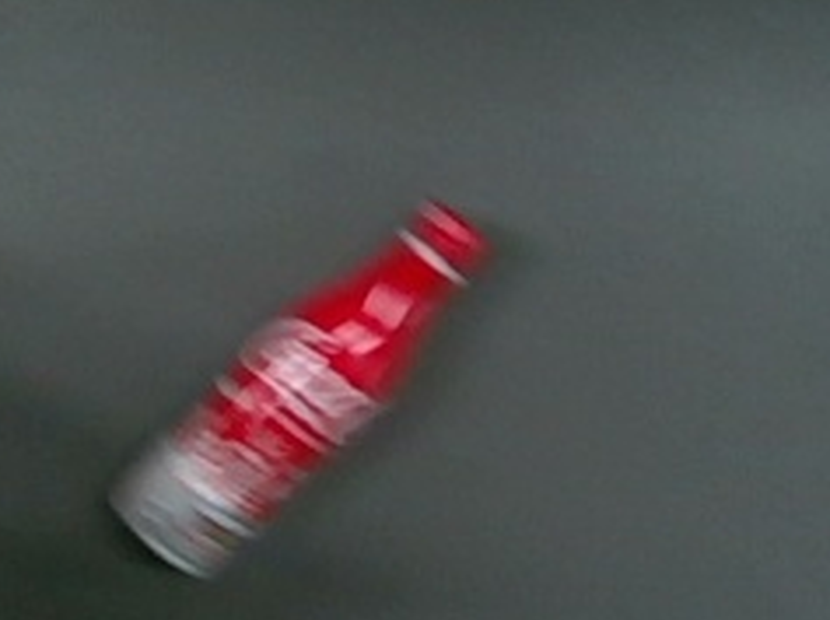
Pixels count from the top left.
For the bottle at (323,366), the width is 60 millimeters.
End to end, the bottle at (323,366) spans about 195 millimeters.
